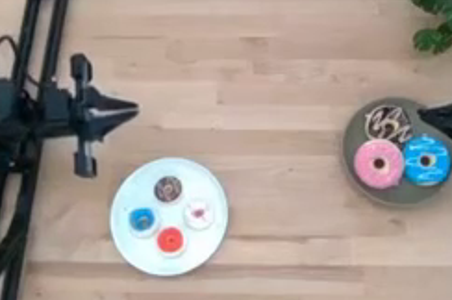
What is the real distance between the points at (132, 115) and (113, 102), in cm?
3.4
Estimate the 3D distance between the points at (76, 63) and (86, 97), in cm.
5.1
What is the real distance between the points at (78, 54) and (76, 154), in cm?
14.8
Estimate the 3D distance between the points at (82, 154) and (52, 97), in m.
0.09
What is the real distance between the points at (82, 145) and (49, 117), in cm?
8.6
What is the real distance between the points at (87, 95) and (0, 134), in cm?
13.4
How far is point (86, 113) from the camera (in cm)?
88.0
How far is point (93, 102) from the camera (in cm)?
86.3
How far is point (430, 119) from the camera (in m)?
0.86
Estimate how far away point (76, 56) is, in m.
0.88
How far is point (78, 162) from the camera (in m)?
0.83
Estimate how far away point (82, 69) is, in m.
0.87
